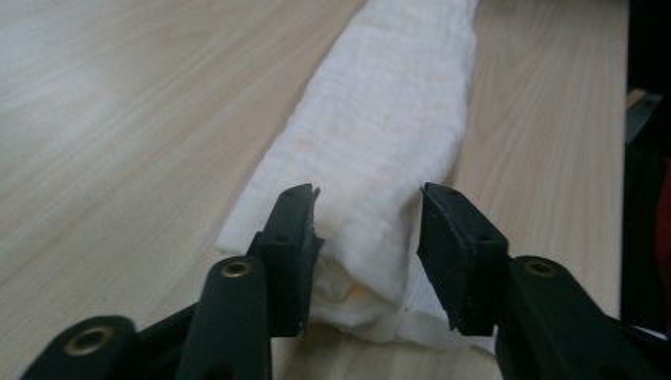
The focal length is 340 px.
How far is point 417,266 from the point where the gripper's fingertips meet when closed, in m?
0.031

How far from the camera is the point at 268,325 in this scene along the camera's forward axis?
0.055 metres

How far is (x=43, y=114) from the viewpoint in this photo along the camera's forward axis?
0.508 feet

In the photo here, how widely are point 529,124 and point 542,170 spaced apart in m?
0.034

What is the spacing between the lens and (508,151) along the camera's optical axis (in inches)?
7.10

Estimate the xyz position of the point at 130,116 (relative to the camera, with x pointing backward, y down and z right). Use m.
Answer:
(-0.161, -0.035, -0.097)

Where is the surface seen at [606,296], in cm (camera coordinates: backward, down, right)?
(-14.0, 4.4, 11.2)

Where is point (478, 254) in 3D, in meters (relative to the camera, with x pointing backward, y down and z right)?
(-0.069, 0.013, 0.029)

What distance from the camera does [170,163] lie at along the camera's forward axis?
14.9 centimetres

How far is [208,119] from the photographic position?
16.6cm

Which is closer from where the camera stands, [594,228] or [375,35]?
[594,228]

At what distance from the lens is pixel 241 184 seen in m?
0.148

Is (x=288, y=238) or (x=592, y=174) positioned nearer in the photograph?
(x=288, y=238)

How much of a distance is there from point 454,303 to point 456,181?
9.9cm

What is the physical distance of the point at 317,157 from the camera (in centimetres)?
13.5

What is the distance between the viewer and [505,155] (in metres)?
0.178

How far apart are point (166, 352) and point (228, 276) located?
0.053 feet

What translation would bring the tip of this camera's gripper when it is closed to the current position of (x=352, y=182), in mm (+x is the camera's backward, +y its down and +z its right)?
(-8, -10, -4)

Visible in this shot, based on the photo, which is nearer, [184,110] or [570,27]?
[184,110]

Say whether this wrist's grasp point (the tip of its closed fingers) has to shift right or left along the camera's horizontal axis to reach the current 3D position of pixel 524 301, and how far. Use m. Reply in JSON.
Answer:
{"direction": "right", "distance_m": 0.023}

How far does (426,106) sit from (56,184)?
161mm

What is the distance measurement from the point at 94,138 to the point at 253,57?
0.303ft

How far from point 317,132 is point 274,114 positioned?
3.7 cm

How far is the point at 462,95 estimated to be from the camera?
16.9cm

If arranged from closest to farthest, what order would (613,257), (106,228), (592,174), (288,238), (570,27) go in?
1. (288,238)
2. (106,228)
3. (613,257)
4. (592,174)
5. (570,27)

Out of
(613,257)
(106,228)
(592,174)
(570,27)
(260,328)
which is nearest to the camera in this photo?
(260,328)

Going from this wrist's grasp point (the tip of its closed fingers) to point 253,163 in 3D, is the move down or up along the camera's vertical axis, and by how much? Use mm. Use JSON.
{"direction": "up", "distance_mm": 19}
